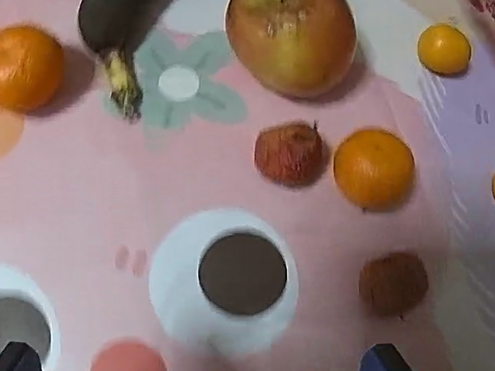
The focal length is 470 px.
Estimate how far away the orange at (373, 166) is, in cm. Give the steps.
Actual size ≈ 3.7 cm
Opposite edges: (373, 128), (373, 209)
Apparent size = 209 - 128 = 81 px
Depth = focal length × actual size / apparent size = 470 × 3.7 / 81 = 21.5 cm
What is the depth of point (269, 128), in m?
0.213
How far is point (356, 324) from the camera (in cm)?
21.2
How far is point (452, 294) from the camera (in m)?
0.219
